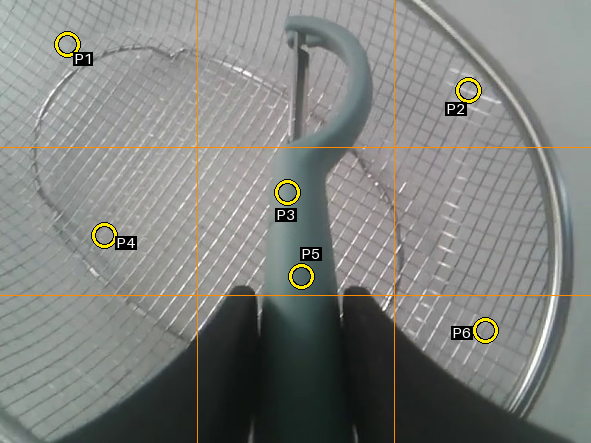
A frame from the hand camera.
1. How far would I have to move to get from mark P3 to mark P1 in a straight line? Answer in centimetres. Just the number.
21.4
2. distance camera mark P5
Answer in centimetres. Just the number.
10.4
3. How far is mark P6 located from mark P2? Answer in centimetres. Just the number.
11.1
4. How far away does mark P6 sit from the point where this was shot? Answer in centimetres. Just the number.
19.9
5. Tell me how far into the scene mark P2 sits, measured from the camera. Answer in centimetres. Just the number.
22.0
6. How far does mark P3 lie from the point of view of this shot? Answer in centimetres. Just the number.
11.7
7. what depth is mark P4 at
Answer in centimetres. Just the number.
23.3
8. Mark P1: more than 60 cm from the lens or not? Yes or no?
no
